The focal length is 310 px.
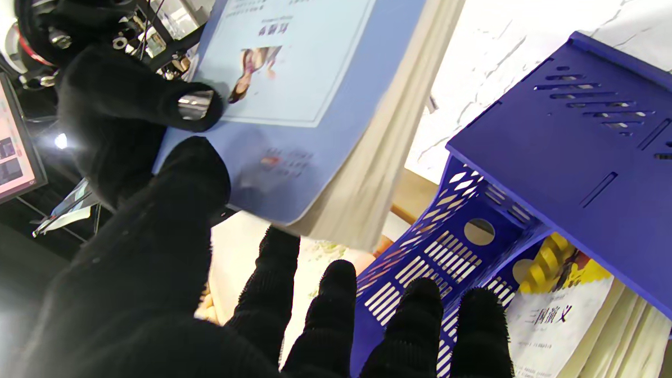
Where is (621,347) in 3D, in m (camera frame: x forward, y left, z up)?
(0.169, -0.155, -0.086)

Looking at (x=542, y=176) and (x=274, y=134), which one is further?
(x=542, y=176)

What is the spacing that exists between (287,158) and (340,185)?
0.081ft

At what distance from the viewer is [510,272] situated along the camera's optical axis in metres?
0.370

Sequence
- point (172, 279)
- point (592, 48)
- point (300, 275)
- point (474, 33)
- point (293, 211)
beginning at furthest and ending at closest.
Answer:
point (300, 275), point (474, 33), point (592, 48), point (293, 211), point (172, 279)

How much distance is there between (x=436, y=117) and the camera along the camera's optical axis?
0.417 m

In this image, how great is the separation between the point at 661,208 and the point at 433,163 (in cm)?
33.3

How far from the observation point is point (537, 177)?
0.190 meters

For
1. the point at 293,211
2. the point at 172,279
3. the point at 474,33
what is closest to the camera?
the point at 172,279

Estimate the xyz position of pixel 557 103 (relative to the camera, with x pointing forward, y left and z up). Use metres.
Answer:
(0.210, -0.145, 0.056)

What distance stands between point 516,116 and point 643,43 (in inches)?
3.31

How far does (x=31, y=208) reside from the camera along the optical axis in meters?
2.663

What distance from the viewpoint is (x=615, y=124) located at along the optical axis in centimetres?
19.6

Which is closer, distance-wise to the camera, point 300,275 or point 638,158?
point 638,158

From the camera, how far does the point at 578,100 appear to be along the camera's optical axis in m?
0.207

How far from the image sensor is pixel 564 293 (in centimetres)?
23.2

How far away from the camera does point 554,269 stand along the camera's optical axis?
0.280 meters

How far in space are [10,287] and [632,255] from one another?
11.764 ft

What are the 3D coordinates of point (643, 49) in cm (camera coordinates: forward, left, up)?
(20.1, -19.3, 8.7)

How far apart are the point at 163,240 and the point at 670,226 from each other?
0.772ft

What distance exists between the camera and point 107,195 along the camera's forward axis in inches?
6.15

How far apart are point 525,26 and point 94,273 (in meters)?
0.311

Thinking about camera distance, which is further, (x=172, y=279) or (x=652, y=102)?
(x=652, y=102)
